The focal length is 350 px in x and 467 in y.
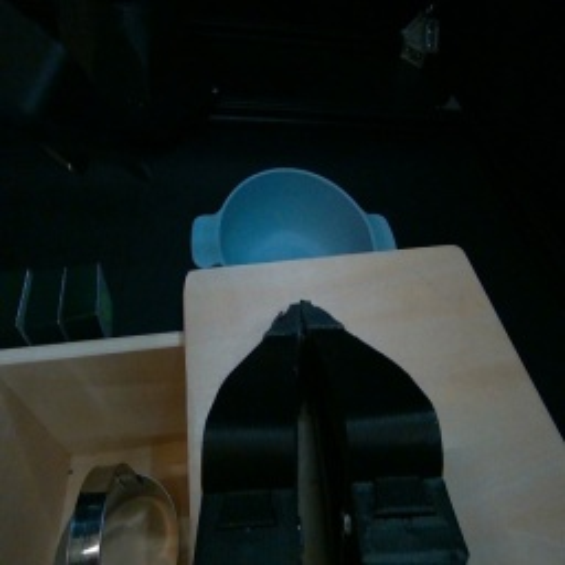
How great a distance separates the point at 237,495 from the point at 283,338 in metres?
0.044

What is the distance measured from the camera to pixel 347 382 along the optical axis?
0.281ft

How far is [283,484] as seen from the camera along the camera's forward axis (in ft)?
0.234

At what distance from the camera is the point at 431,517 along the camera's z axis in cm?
6.7

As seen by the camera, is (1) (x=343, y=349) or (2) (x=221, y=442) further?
(1) (x=343, y=349)

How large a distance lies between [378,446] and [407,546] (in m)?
0.014

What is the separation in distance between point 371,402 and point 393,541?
0.069 ft

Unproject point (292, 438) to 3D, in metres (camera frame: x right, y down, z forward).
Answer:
(0.003, 0.024, 0.072)

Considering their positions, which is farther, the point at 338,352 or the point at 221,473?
the point at 338,352

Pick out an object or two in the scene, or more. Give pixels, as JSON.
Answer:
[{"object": "round metal cutter", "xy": [115, 521]}, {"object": "blue-grey bowl", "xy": [290, 217]}]

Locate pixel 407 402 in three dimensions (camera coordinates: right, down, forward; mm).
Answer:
(28, 20, 77)

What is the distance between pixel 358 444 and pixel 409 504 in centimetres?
1.3

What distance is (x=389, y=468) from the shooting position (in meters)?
0.071

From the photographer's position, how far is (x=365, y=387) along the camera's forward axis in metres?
0.083

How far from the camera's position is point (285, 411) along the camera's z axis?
77 millimetres

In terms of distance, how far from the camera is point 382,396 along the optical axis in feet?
0.260

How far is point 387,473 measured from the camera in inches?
2.80
